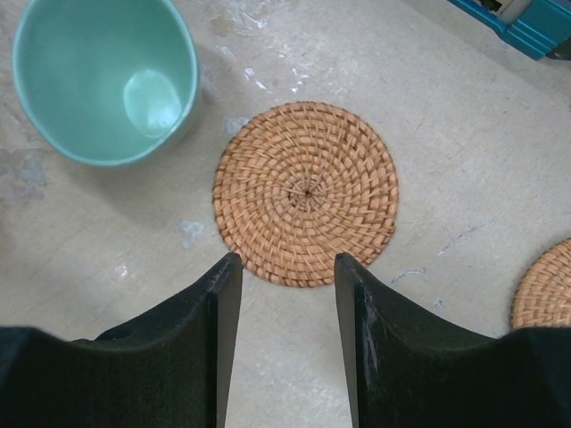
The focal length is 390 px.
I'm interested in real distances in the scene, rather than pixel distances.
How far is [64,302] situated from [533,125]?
0.298 m

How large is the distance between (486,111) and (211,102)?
0.523ft

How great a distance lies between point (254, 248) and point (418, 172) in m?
0.104

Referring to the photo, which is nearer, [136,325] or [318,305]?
[136,325]

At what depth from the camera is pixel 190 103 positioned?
0.576 ft

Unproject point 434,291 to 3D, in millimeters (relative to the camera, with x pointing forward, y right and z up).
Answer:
(217, 84, -44)

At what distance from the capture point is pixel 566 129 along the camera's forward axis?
212 mm

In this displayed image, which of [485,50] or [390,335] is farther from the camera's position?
[485,50]

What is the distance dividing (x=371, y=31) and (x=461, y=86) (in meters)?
0.061

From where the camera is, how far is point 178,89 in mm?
231

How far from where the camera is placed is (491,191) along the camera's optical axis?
0.216m

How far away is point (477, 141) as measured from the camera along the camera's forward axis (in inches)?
8.56

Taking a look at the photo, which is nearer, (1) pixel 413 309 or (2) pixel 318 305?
(1) pixel 413 309

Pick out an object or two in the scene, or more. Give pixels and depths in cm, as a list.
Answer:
- coaster (305, 192): 22.2 cm

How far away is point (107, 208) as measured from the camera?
0.239m

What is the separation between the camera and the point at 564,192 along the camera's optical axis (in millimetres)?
212

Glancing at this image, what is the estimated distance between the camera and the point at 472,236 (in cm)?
21.6

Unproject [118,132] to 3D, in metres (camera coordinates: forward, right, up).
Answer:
(0.224, -0.096, 0.047)
